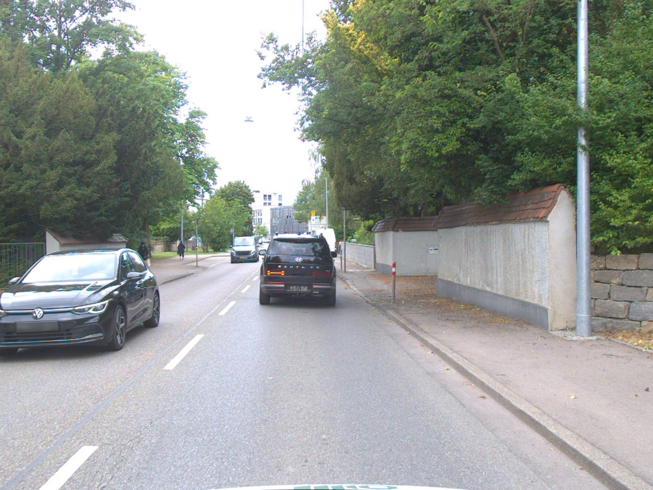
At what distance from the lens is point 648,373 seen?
711 centimetres

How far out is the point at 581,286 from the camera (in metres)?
10.1

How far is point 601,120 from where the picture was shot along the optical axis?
9496mm

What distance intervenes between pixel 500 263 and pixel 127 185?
19267mm

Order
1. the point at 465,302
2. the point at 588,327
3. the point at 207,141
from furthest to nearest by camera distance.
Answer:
the point at 207,141
the point at 465,302
the point at 588,327

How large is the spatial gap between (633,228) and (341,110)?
7.53 metres

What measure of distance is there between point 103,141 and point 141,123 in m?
2.91

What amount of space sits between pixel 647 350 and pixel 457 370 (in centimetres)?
250

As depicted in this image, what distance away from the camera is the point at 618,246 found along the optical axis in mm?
9867

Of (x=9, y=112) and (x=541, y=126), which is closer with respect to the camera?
(x=541, y=126)

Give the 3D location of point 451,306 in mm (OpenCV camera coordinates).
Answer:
(2756, 1286, 14587)

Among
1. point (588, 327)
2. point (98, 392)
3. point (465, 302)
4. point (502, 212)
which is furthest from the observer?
point (465, 302)

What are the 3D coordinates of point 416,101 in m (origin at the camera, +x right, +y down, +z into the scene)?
(1.67, -2.53, 12.24)

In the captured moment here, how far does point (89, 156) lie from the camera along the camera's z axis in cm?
2376

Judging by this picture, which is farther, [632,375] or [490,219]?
[490,219]

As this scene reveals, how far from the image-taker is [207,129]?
60808 mm

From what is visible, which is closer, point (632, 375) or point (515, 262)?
point (632, 375)

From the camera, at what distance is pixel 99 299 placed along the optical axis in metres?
9.52

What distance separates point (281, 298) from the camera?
15.8 metres

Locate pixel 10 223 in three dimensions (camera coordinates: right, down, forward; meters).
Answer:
(-11.78, -0.77, 24.32)

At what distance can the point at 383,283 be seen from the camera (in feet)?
76.0

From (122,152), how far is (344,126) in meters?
14.1

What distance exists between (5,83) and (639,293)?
2086 centimetres
